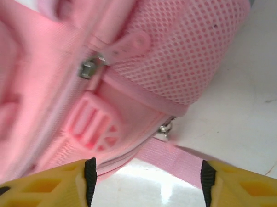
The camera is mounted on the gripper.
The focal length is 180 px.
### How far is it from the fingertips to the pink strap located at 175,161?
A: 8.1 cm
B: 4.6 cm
A

